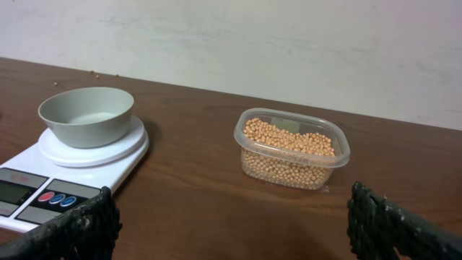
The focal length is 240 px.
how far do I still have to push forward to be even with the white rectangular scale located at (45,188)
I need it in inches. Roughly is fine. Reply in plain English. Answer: Depth-wise, along the approach, the white rectangular scale located at (45,188) lies in front of the fingers by 6 in.
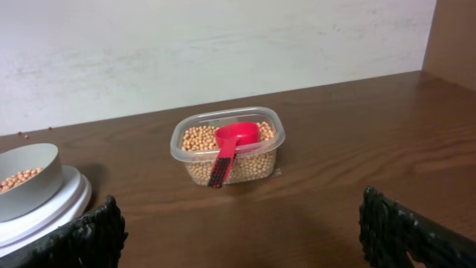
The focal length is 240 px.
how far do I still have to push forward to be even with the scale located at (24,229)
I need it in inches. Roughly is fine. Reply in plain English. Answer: Depth-wise, along the approach, the scale located at (24,229) lies in front of the fingers by 5 in.
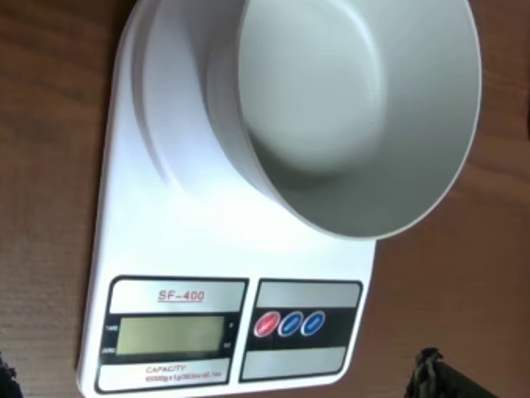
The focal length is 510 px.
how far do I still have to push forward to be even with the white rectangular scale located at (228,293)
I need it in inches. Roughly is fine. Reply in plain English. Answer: Depth-wise, along the approach, the white rectangular scale located at (228,293) lies in front of the fingers by 5 in.
